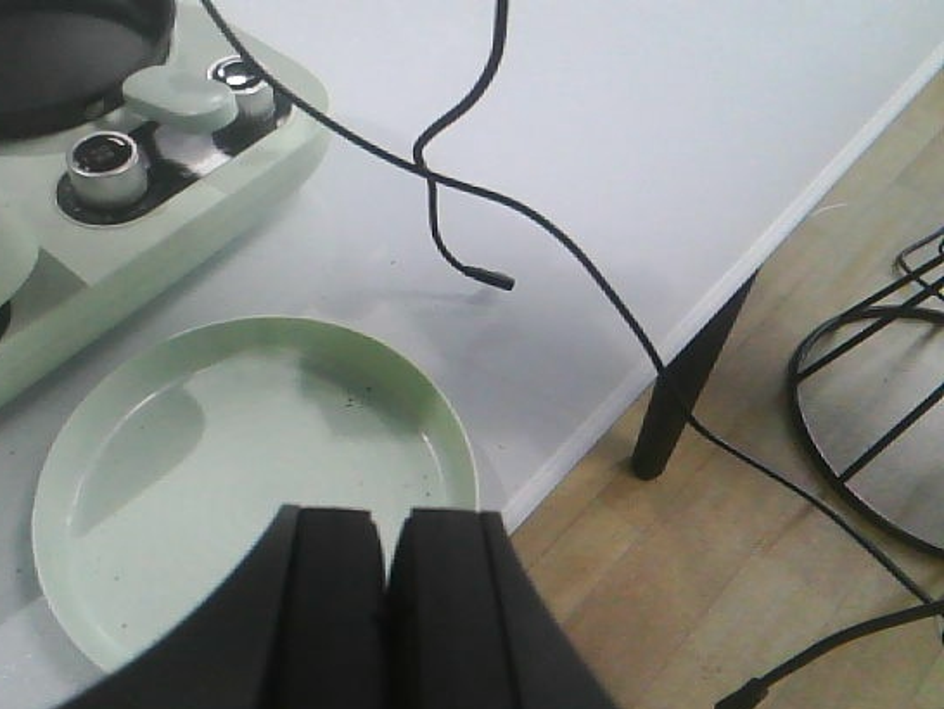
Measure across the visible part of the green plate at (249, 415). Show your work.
True span ≈ 18.2 cm
Opposite edges: (35, 546), (435, 386)
Span in the image = √((435 - 35)² + (546 - 386)²) = 431 px
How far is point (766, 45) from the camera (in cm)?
59.7
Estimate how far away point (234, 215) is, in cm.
42.1
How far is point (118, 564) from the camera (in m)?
0.353
